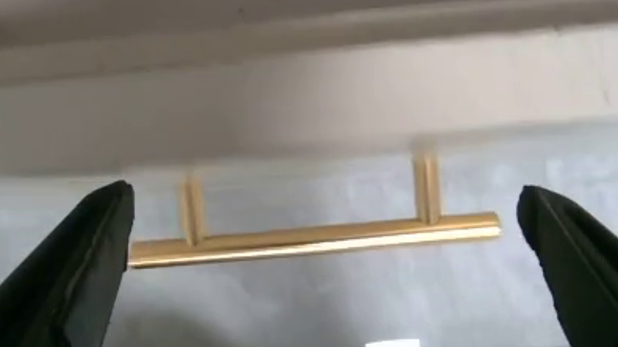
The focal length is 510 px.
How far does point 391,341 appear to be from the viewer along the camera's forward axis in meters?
0.64

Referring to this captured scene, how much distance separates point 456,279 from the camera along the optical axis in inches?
25.18

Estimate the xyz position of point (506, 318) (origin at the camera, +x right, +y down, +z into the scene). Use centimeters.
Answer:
(24.9, 18.3, 64.3)

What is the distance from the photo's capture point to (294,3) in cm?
30.1

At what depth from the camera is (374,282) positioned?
0.64 m

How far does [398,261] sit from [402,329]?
3.42 inches

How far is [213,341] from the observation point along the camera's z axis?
25.10 inches

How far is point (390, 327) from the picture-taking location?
64.1cm

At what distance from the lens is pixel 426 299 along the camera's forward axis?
64.0 cm

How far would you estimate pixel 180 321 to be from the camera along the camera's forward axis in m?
0.64

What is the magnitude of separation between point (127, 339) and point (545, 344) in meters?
0.53

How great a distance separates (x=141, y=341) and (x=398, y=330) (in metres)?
0.33

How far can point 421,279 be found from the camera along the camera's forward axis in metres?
0.64

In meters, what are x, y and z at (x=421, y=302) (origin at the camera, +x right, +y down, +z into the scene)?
(0.141, 0.163, 0.640)

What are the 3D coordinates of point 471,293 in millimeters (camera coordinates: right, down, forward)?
(204, 151, 641)
